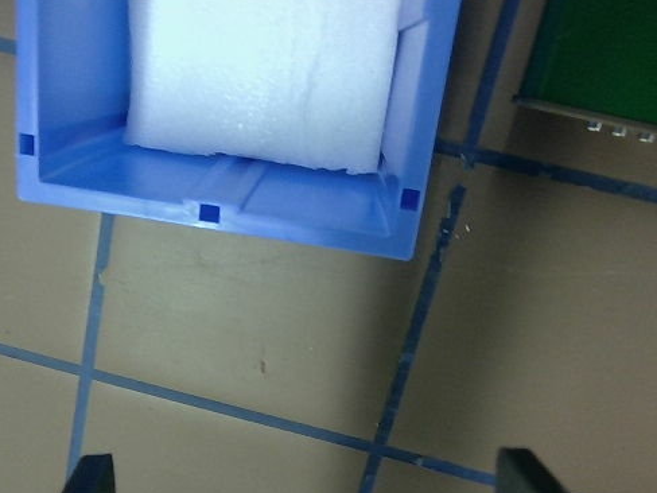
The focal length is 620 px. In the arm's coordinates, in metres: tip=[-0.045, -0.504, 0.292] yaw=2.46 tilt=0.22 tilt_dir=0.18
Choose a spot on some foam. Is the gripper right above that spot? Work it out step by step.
Foam: pixel (264, 16)
Spot straight below the gripper: (329, 210)
Error right in the image: about -0.042 m
Error up in the image: about 0.129 m
Image right, in the arm's axes = (cos(yaw), sin(yaw)) = (cos(2.46), sin(2.46)) = (-0.777, 0.630)
Image up, in the arm's axes = (-sin(yaw), cos(yaw)) = (-0.630, -0.777)
Move = error right * image right + error up * image up = -0.042 * (-0.777, 0.630) + 0.129 * (-0.630, -0.777) = (-0.049, -0.127) m
Target = tip + move = (-0.045, -0.504) + (-0.049, -0.127) = (-0.094, -0.631) m
Distance to move = sqrt((-0.049)^2 + (-0.127)^2) = 0.136 m
Lined up (within 0.02 m)? 0.136 >= 0.02, so no
